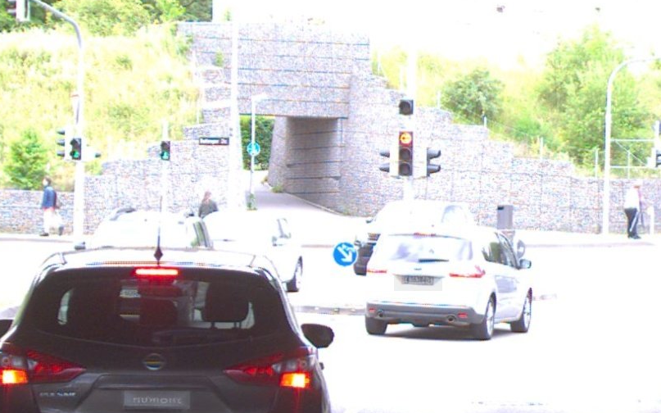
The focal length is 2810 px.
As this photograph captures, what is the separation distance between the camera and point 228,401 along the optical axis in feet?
42.6

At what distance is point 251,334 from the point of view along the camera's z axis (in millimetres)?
13265

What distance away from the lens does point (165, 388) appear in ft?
42.7

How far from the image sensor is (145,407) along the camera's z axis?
1287cm

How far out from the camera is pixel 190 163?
7789cm

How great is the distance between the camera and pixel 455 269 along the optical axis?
130 ft

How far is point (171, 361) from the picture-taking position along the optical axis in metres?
13.1

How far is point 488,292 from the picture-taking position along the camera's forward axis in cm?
3975

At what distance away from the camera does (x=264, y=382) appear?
1309 cm
